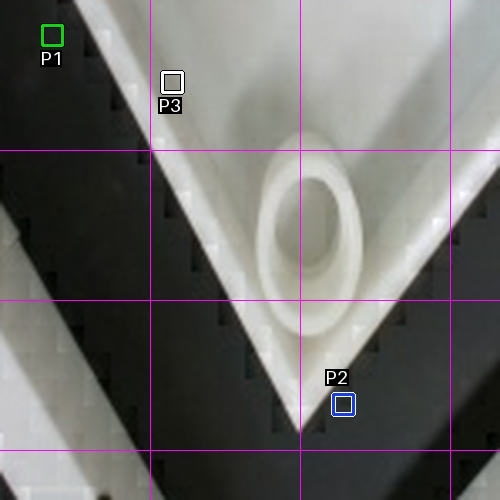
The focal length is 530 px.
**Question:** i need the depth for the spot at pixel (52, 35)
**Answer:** 18.5 centimetres

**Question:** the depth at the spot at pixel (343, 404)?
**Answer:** 20.1 centimetres

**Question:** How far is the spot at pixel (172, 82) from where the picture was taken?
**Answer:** 18.4 centimetres

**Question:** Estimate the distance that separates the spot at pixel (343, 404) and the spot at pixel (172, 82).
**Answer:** 9.2 centimetres

